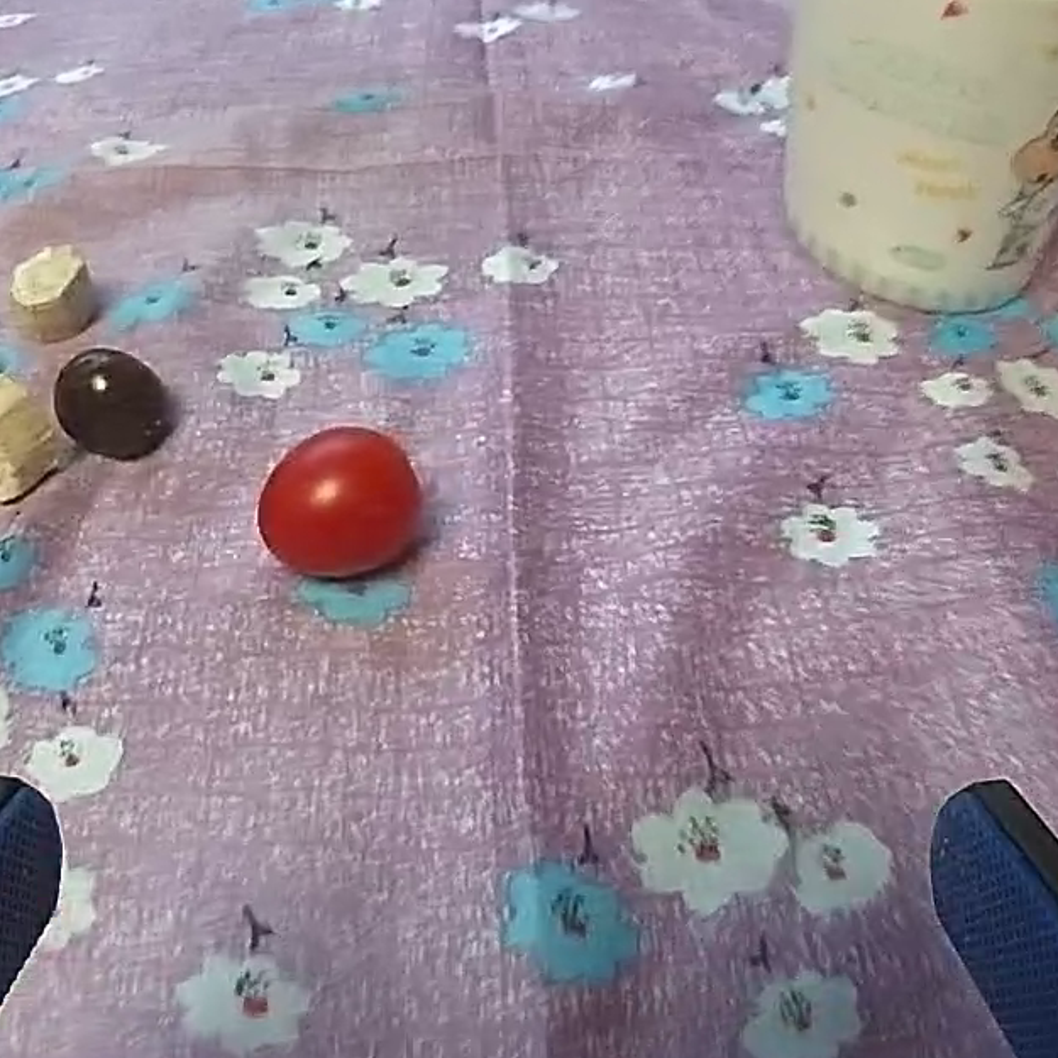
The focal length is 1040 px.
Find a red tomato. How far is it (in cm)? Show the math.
Location: (342, 503)
Edges: (265, 543), (413, 469)
Size in the image = √((413 - 265)² + (543 - 469)²) = 165 px
Real size ≈ 3.3 cm
Distance from the camera = focal length · real size / size in the image = 1040 · 3.3 / 165 = 20.8 cm
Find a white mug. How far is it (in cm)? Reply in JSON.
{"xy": [964, 53], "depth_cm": 21.0}
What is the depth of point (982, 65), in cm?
21.1
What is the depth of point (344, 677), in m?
0.193
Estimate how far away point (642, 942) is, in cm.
15.5
